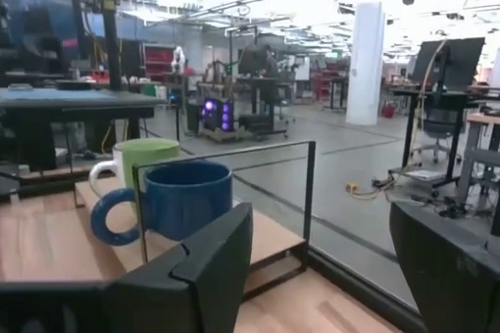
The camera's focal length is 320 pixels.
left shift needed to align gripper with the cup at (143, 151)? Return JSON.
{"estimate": true}
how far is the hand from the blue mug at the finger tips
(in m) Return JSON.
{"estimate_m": 0.280}
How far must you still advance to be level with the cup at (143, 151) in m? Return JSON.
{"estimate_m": 0.298}
